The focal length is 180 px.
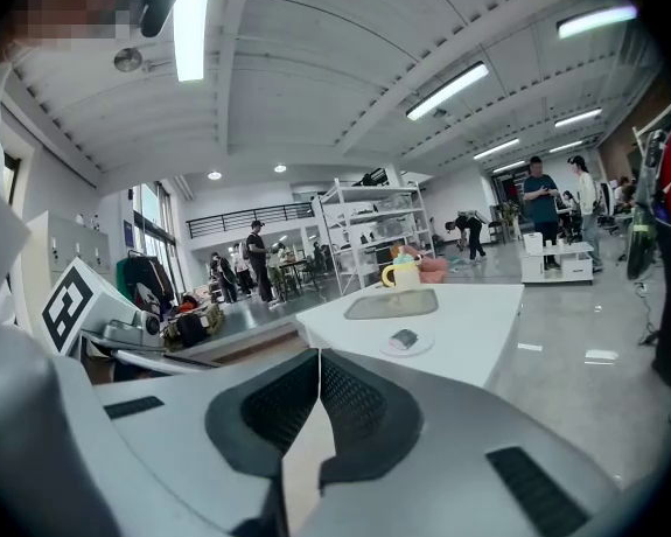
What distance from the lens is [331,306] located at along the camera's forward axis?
0.893 m

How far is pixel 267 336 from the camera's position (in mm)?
2139

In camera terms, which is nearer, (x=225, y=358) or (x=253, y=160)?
(x=225, y=358)

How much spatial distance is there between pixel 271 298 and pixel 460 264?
14.834 ft

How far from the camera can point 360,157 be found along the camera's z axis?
309.7 cm

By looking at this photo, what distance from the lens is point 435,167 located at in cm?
438.9

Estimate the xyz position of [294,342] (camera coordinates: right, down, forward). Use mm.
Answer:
(-480, 894, 1993)

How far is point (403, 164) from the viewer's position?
12.663 ft

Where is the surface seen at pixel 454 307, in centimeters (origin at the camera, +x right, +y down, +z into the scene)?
(39.5, 13.1, 52.6)

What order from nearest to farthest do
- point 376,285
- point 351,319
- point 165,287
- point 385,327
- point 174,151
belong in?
point 385,327 → point 351,319 → point 376,285 → point 174,151 → point 165,287

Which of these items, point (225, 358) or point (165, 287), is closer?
point (225, 358)

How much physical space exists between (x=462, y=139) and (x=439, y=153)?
0.717 meters

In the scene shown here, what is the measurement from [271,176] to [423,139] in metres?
4.476

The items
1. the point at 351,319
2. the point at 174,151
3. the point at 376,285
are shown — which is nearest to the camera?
the point at 351,319

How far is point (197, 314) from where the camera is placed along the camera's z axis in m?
2.022

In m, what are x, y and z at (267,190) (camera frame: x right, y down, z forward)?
(-2.229, -2.586, 5.284)

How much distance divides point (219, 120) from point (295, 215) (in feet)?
14.354

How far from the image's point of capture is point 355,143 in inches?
98.91

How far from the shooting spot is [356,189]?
7.902ft

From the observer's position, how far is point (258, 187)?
5.130m

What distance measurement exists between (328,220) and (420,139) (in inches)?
108.55

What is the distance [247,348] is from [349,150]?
3648mm

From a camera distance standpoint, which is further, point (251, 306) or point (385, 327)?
point (251, 306)
